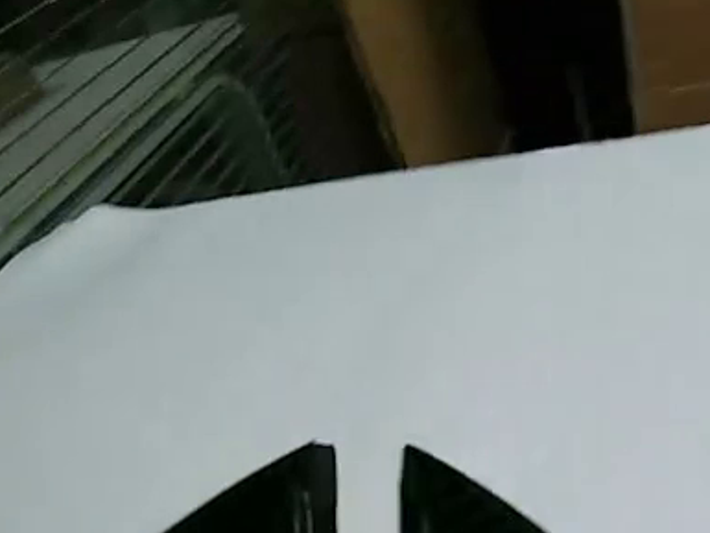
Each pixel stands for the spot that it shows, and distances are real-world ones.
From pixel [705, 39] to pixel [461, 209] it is 127.6 cm.
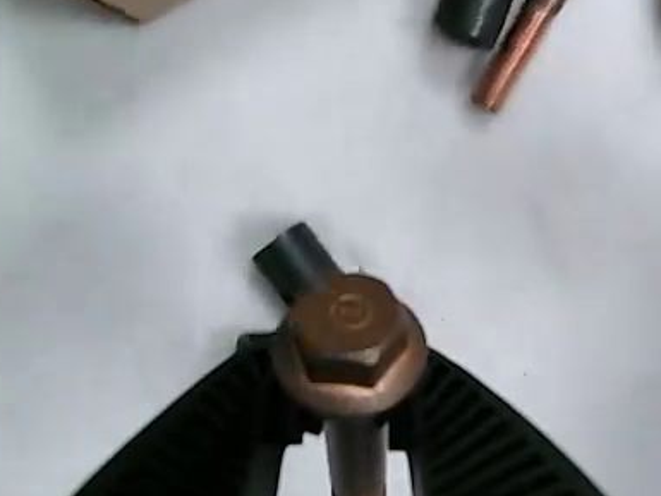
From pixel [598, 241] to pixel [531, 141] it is 3.3 cm.
